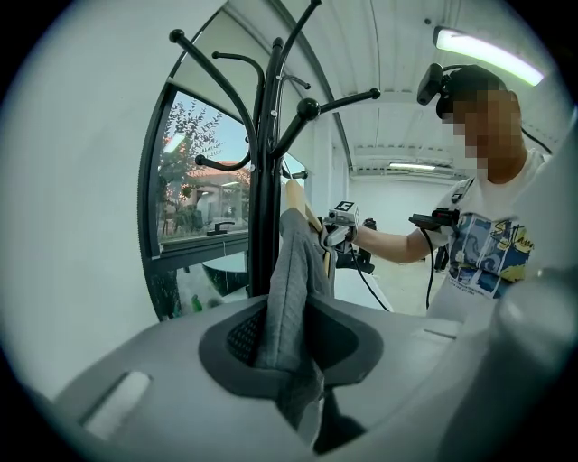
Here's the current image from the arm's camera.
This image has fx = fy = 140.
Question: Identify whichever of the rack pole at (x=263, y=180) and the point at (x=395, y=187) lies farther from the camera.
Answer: The point at (x=395, y=187)

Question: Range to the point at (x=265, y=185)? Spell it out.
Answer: Two hundred nine millimetres

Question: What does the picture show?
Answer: A fisheye view of a person with head-mounted gear and a device at their hand, reaching toward a grey garment on a hanger beside a black coat rack near a window.

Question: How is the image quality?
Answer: It's bright and fairly clear, with fisheye distortion and dark corners.

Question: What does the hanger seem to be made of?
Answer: Light-colored wood

